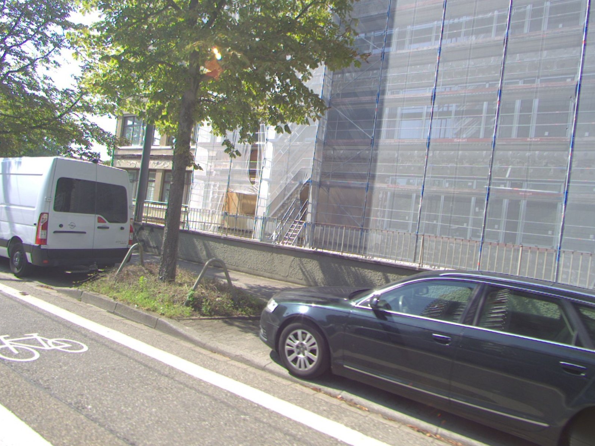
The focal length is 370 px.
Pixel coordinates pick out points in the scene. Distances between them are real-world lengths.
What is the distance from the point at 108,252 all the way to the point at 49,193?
5.38 feet

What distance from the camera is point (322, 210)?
66.4ft

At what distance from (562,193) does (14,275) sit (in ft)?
58.2

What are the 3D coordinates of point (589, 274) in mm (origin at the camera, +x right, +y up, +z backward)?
(11236, -1892, -13574)

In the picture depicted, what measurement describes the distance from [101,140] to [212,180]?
1008 centimetres

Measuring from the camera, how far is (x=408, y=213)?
16.0 m

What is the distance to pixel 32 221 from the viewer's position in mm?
7494

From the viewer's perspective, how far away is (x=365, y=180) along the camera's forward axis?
62.6 feet

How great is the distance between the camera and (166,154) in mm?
27434

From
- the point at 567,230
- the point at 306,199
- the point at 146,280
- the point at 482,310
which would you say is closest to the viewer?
the point at 482,310

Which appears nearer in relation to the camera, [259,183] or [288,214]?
[259,183]

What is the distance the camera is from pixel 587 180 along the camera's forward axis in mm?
13863

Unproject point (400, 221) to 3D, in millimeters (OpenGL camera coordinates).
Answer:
(4576, 50, -16131)

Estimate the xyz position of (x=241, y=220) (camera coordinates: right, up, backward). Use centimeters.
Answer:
(-349, 15, -2308)

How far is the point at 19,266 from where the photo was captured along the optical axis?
25.1ft

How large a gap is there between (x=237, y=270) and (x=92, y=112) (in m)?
8.60

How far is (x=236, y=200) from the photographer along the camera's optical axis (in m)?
23.8

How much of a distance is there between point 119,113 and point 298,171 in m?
10.1

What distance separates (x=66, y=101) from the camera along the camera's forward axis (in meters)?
13.6

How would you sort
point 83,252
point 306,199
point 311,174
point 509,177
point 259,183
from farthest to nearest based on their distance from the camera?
point 306,199 → point 259,183 → point 311,174 → point 509,177 → point 83,252

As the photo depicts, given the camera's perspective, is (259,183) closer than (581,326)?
No

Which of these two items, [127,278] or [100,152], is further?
[100,152]

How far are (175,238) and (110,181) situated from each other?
2777mm
